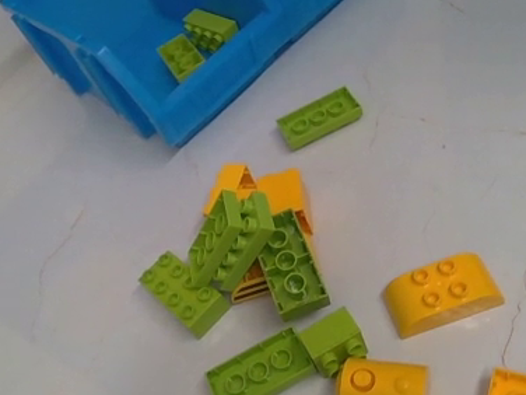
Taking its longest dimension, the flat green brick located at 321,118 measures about 0.065 meters.
